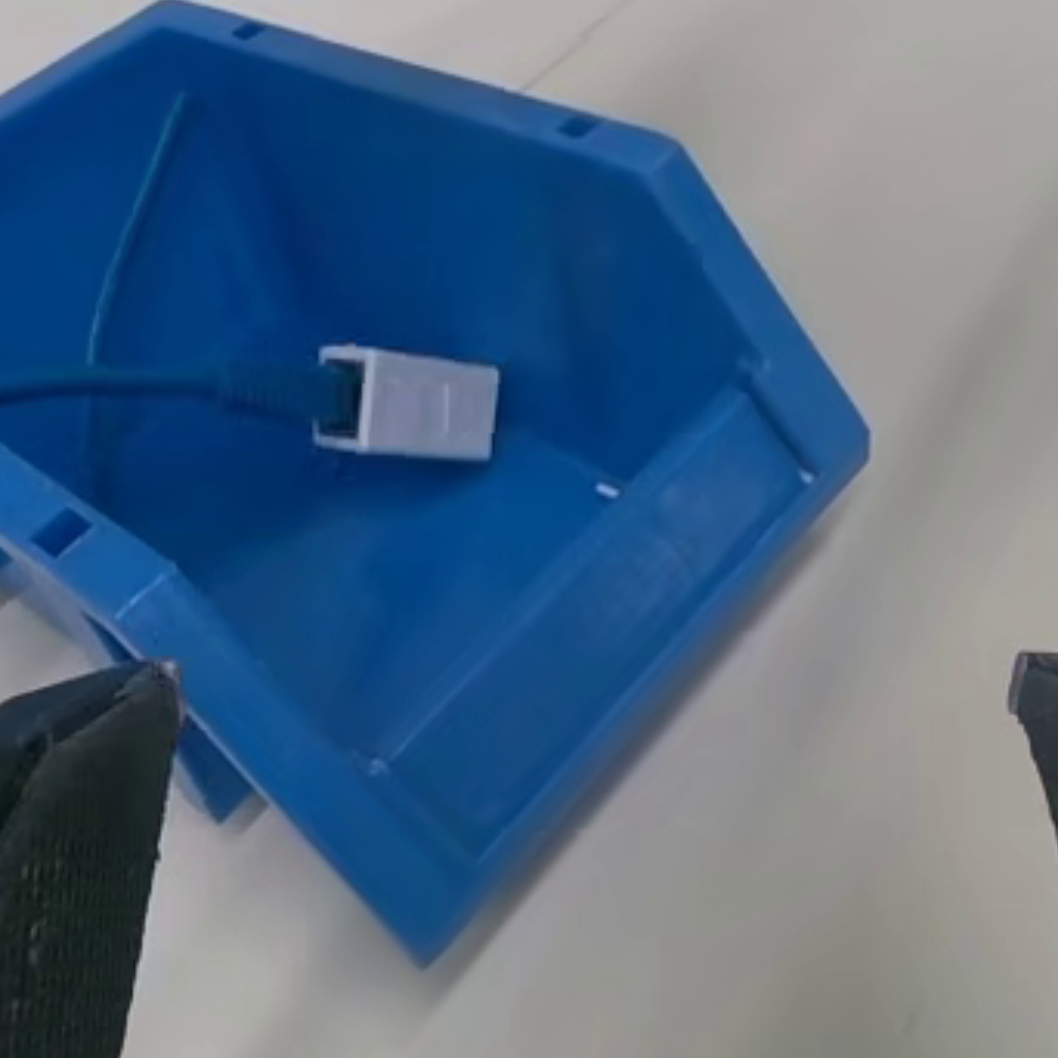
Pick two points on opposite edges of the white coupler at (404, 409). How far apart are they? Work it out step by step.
Physical size ≈ 2.0 cm
Endpoints: (400, 454), (411, 353)
Size in the image = √((411 - 400)² + (454 - 353)²) = 102 px
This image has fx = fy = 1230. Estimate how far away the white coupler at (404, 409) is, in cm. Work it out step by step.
Distance from the camera = focal length × physical size / size in the image = 1230 × 2.0 / 102 = 24.1 cm
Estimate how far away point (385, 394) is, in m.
0.235
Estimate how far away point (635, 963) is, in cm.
18.9
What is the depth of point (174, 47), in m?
0.250
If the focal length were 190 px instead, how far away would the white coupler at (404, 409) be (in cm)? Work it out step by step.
Distance from the camera = focal length × physical size / size in the image = 190 × 2.0 / 102 = 3.7 cm
